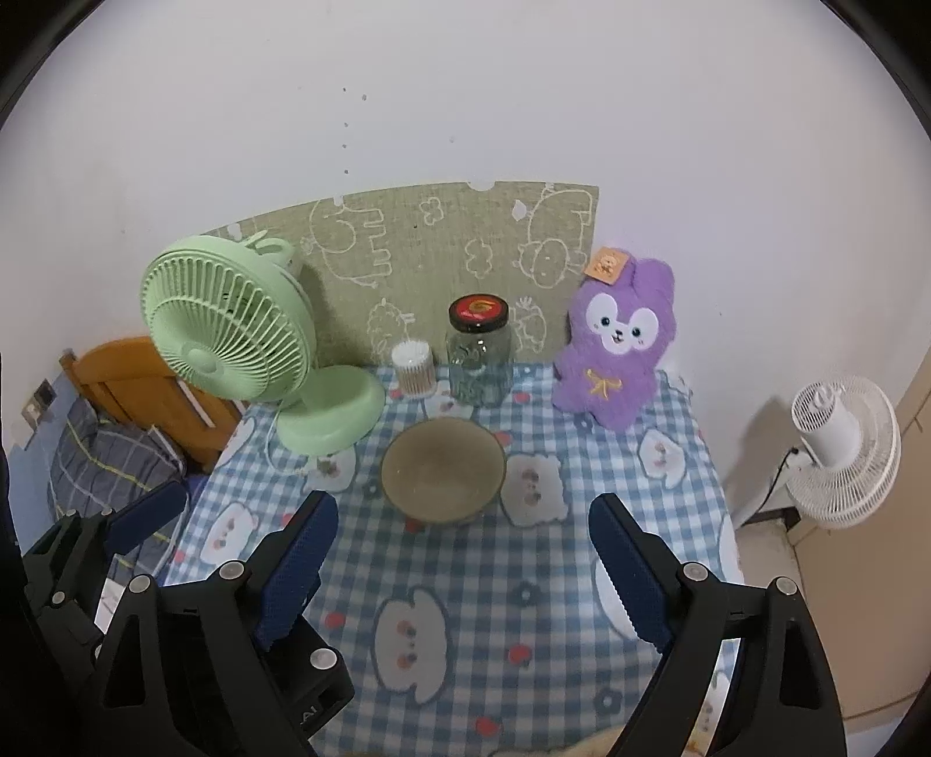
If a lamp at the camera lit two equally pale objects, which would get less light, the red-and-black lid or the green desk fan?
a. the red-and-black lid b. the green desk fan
a. the red-and-black lid
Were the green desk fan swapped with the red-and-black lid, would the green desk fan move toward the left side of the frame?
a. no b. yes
a. no
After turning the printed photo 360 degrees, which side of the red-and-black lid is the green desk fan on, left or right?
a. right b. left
b. left
